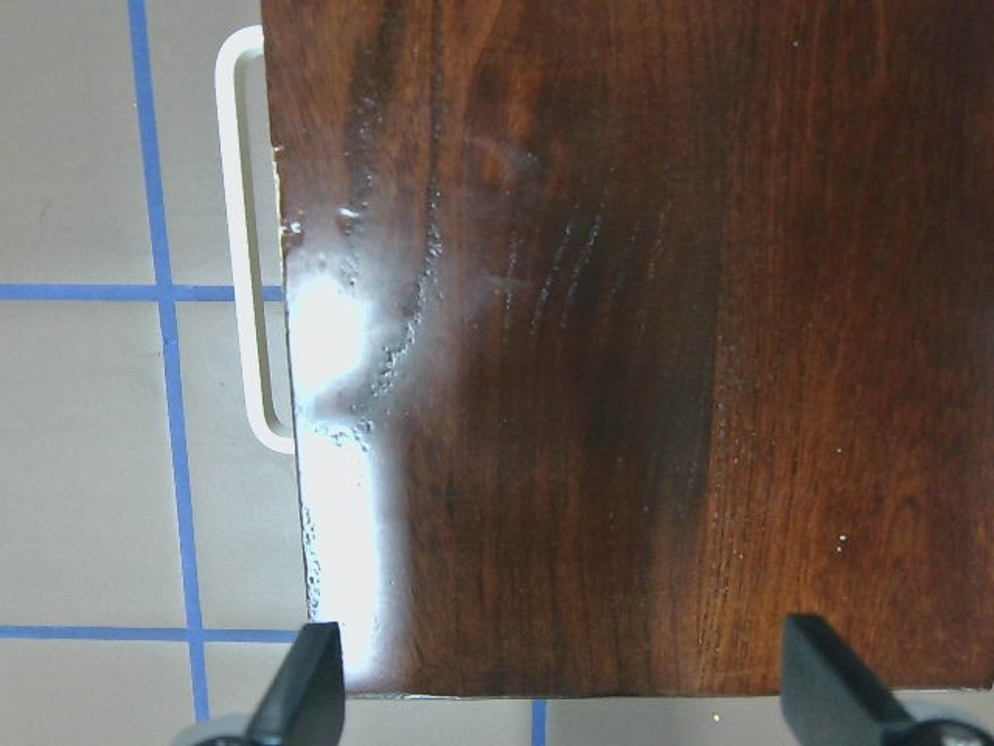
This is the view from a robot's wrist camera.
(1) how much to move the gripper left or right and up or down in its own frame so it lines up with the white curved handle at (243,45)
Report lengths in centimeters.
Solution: 11.0 cm left / 16.8 cm up
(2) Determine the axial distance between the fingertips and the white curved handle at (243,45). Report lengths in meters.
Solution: about 0.129 m
